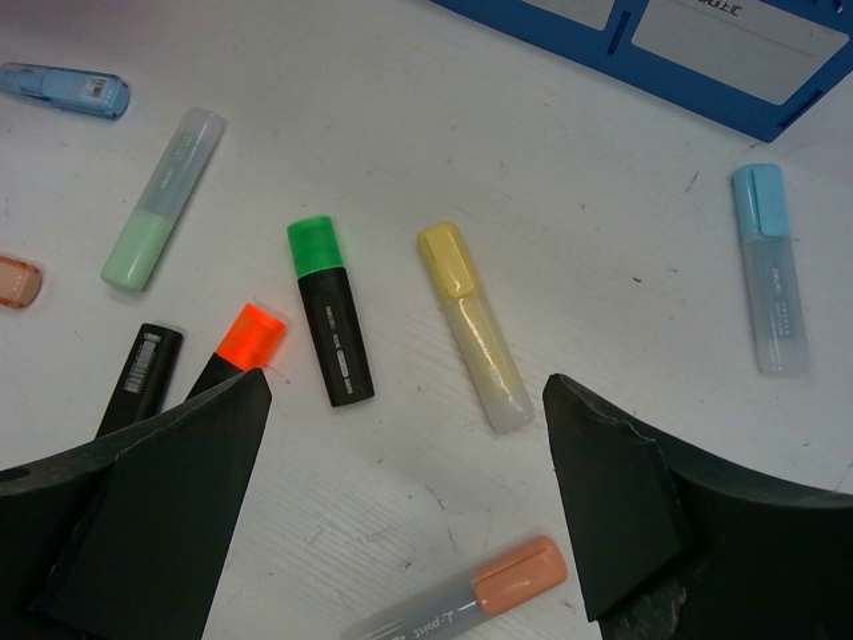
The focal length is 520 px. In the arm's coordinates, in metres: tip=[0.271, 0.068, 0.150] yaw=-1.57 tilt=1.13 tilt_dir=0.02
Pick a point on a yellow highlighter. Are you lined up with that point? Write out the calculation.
Yellow highlighter: pixel (487, 356)
Spot straight below the gripper: (425, 419)
Offset right in the picture ≈ 0.033 m
Offset up in the picture ≈ 0.031 m
Picture right, in the arm's axes = (cos(yaw), sin(yaw)) = (cos(-1.57), sin(-1.57)) = (0.001, -1.000)
Picture up, in the arm's axes = (-sin(yaw), cos(yaw)) = (1.000, 0.001)
Move = offset right × picture right + offset up × picture up = 0.033 × (0.001, -1.000) + 0.031 × (1.000, 0.001) = (0.031, -0.033) m
Target = tip + move = (0.271, 0.068) + (0.031, -0.033) = (0.302, 0.035) m
Distance to move = √(0.031² + (-0.033)²) = 0.045 m
Lined up (within 0.02 m)? 0.045 ≥ 0.02, so no
